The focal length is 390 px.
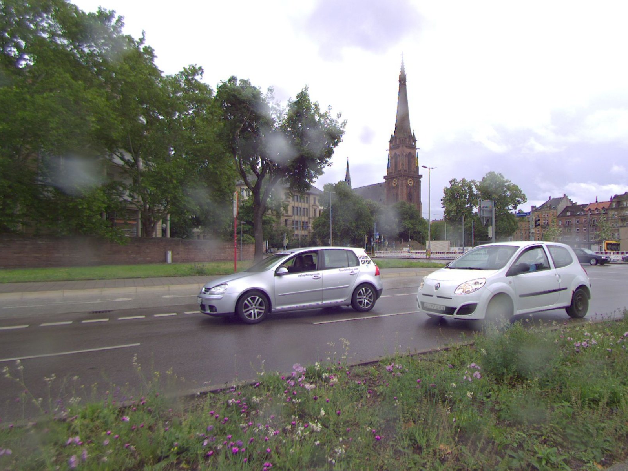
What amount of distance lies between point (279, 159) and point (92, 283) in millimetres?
12491

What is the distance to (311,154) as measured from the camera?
2133 centimetres

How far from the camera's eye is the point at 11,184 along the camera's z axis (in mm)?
26302

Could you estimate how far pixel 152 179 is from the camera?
32.1 metres

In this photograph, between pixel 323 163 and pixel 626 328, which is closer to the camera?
pixel 626 328

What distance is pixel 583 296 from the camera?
7417 millimetres

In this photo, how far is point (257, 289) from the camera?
7.66 metres

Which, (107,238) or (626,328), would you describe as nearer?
(626,328)

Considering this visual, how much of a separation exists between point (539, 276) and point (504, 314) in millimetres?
976

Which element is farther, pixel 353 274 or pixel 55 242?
pixel 55 242

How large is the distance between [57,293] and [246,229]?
48.7 metres

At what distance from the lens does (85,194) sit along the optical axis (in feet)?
90.3

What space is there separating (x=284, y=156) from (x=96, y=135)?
24.2m

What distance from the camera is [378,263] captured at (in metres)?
9.01

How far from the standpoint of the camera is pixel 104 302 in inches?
428

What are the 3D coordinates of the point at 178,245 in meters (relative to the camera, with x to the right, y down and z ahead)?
(-13.50, 0.98, 39.40)

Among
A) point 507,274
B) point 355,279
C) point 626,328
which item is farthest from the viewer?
point 355,279

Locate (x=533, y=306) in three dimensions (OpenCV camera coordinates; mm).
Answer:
(3916, 1222, 6681)

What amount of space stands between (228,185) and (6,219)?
18.1 metres

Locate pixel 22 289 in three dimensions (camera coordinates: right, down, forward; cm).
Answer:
(-860, 154, 1189)

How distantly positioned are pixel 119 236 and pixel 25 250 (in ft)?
19.6

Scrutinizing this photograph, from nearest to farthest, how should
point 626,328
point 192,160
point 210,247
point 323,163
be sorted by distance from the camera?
point 626,328, point 323,163, point 192,160, point 210,247

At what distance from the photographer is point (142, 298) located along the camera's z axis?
11.4 m
